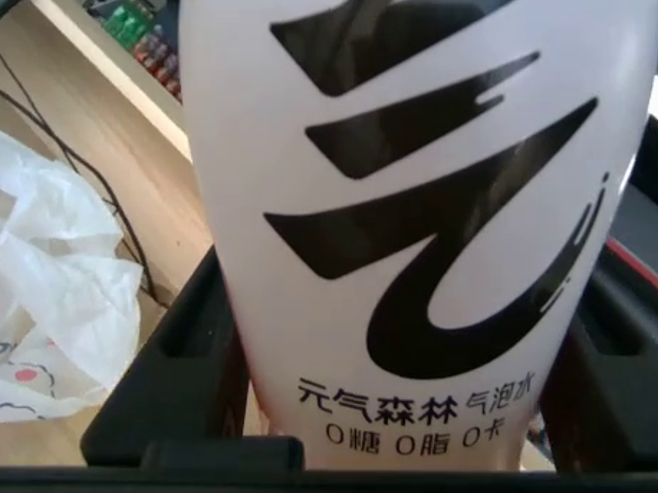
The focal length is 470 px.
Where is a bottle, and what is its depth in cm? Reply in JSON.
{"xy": [415, 111], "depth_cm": 5.2}
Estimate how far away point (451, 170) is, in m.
0.055
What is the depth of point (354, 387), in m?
0.073
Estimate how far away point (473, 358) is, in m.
0.070
